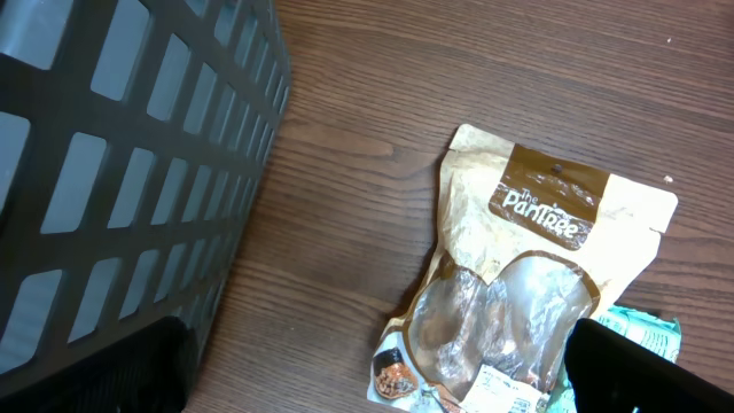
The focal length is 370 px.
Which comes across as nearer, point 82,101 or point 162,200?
point 82,101

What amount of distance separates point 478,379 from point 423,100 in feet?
0.71

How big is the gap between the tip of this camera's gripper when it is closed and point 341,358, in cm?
22.4

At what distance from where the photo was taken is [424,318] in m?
0.27

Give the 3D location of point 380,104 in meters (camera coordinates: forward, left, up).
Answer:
(0.304, -0.010, 0.084)

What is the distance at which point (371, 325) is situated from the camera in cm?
30.0

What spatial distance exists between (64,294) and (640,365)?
0.16m

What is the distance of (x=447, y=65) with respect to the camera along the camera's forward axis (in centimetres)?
30.3

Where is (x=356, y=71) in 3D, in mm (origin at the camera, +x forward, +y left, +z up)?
(306, 10, 112)

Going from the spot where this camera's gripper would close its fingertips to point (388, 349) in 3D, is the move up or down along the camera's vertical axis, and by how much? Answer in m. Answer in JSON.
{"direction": "down", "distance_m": 0.070}

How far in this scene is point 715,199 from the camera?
0.29 m

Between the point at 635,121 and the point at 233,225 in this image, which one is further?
the point at 635,121

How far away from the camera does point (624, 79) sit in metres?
0.30

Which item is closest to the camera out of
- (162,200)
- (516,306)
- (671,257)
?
(162,200)

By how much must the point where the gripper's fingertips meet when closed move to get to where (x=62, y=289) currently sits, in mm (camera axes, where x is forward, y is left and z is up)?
(21, 95, 8)

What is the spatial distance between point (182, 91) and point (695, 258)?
14.63 inches

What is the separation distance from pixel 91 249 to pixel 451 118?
0.835ft

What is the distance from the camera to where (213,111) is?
7.03 inches

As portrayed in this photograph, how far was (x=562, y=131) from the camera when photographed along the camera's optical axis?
0.977 feet

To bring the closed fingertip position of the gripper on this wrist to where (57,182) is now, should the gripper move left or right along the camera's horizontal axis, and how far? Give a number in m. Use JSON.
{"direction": "left", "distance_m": 0.085}

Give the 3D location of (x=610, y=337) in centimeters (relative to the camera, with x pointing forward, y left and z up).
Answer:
(7.9, -5.2, -2.8)

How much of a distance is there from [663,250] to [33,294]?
0.38 metres

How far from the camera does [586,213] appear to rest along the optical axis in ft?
0.85

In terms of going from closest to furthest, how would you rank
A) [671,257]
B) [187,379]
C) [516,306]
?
[187,379], [516,306], [671,257]

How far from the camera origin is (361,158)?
30.4cm

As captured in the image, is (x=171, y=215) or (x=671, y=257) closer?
(x=171, y=215)

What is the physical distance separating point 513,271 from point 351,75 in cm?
19.8
